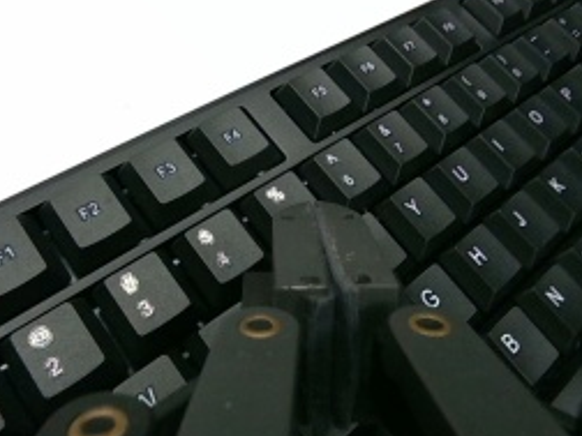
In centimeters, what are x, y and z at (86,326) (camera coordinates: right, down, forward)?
(-3.9, 2.1, 9.5)

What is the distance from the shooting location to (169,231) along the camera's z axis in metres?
0.110

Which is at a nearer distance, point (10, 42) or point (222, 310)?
point (222, 310)

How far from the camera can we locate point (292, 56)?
0.564ft

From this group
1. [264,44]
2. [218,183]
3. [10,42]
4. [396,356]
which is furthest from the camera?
[264,44]

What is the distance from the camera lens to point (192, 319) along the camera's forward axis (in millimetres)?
102

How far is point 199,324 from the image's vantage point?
0.104m

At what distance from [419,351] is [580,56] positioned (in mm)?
157

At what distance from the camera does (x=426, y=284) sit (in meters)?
0.116

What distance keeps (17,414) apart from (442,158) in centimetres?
11.7

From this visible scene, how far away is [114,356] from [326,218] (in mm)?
48

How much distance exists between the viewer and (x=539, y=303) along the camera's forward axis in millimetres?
122

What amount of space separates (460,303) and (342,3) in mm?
128

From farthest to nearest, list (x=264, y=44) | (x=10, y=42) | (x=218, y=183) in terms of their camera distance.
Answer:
(x=264, y=44), (x=10, y=42), (x=218, y=183)

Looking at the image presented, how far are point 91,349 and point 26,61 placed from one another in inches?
3.92

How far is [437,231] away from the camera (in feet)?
0.404

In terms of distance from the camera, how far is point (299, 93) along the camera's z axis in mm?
133

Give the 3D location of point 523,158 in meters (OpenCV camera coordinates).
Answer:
(0.065, -0.017, 0.142)

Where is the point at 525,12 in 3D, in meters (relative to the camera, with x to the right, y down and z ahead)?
(0.082, -0.072, 0.177)

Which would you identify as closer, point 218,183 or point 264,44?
point 218,183

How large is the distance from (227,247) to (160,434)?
0.054 m

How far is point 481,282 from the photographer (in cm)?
12.1

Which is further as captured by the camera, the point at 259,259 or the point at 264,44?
the point at 264,44
